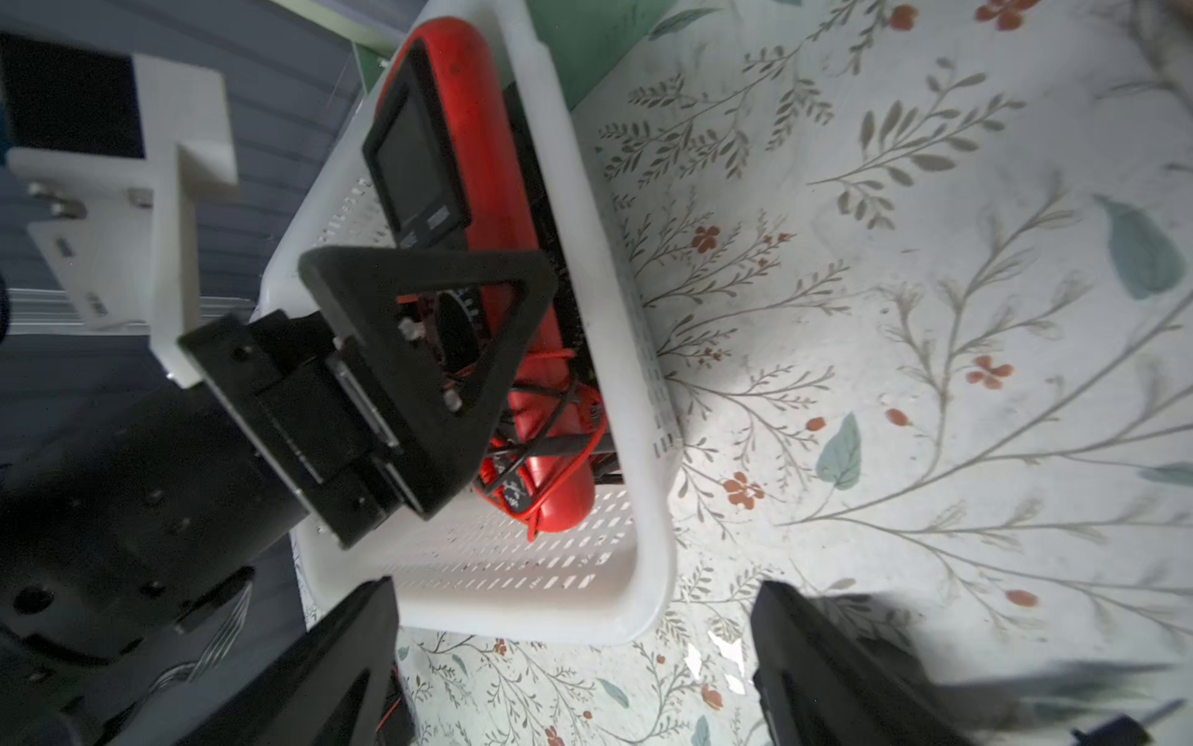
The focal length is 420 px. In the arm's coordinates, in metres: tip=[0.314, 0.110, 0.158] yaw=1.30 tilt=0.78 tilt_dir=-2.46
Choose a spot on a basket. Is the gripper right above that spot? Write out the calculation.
Basket: at (646, 516)
Going straight down, the gripper lands at: (771, 461)
Offset right in the image ≈ -0.009 m
Offset up in the image ≈ 0.004 m
Image right, in the arm's axes = (cos(yaw), sin(yaw)) = (cos(1.30), sin(1.30)) = (0.267, 0.964)
Image up, in the arm's axes = (-sin(yaw), cos(yaw)) = (-0.964, 0.267)
Move = offset right · image right + offset up · image up = -0.009 · (0.267, 0.964) + 0.004 · (-0.964, 0.267) = (-0.006, -0.008) m
New position = tip + move = (0.314, 0.110) + (-0.006, -0.008) = (0.308, 0.102) m
Distance to move = √((-0.006)² + (-0.008)²) = 0.010 m
Lined up (within 0.02 m)? 0.010 < 0.02, so yes
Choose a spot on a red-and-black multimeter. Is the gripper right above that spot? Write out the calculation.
Red-and-black multimeter: at (491, 161)
Going straight down, the gripper lands at: (771, 461)
Offset right in the image ≈ -0.070 m
Offset up in the image ≈ 0.120 m
Image right, in the arm's axes = (cos(yaw), sin(yaw)) = (cos(1.30), sin(1.30)) = (0.267, 0.964)
Image up, in the arm's axes = (-sin(yaw), cos(yaw)) = (-0.964, 0.267)
Move = offset right · image right + offset up · image up = -0.070 · (0.267, 0.964) + 0.120 · (-0.964, 0.267) = (-0.134, -0.035) m
New position = tip + move = (0.314, 0.110) + (-0.134, -0.035) = (0.180, 0.075) m
Distance to move = √((-0.134)² + (-0.035)²) = 0.138 m
Lined up (within 0.02 m)? 0.138 ≥ 0.02, so no
